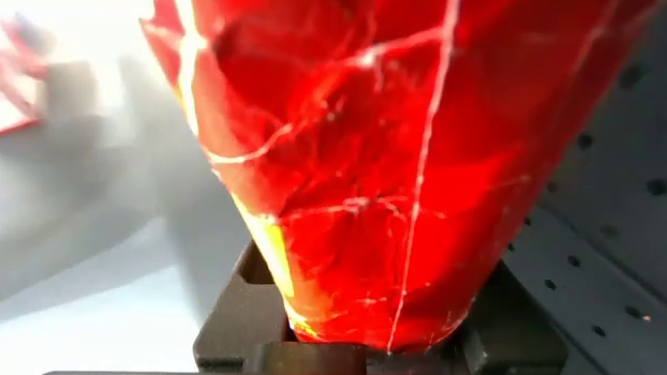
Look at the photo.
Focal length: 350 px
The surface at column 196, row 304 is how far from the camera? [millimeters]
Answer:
199 millimeters.
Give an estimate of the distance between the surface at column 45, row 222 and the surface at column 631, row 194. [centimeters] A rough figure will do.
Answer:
32 centimeters.
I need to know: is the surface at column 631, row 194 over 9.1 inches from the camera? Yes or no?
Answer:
No.
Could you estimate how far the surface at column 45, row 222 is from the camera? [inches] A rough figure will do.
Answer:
9 inches.
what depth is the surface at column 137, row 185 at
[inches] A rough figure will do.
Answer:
10 inches.
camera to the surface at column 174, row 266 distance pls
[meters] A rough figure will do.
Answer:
0.21 meters.
